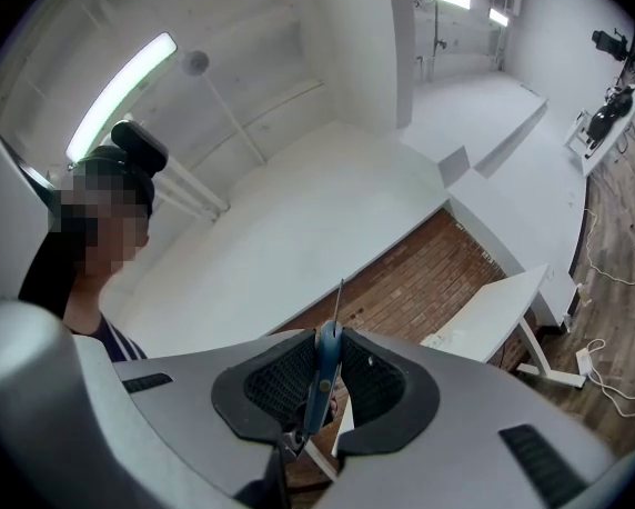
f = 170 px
Is the utility knife at <324, 376> further back in the scene than the point at <322, 168>?
[A] No
[B] Yes
A
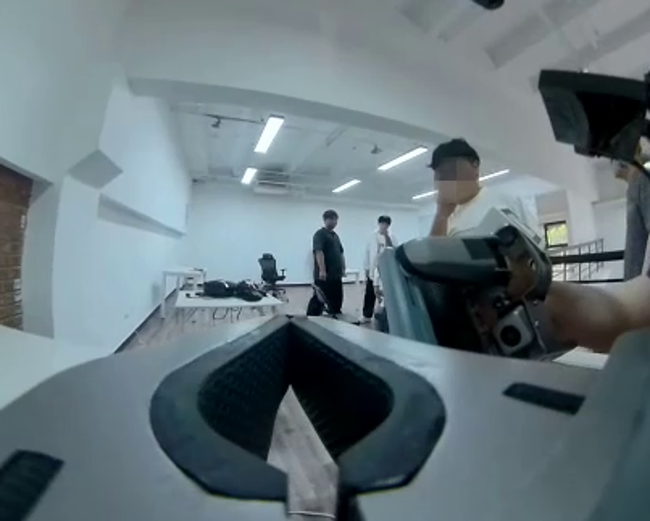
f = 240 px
Is the point at <286, 0> further back in the scene than the point at <139, 220>?
[A] No
[B] Yes
A
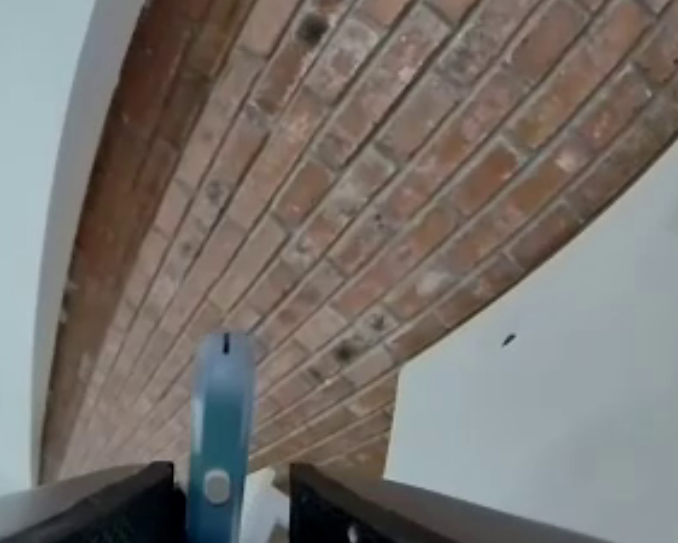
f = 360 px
Is the point at <109, 310> further back in the scene than the knife at <225, 413>?
[A] Yes
[B] No
A
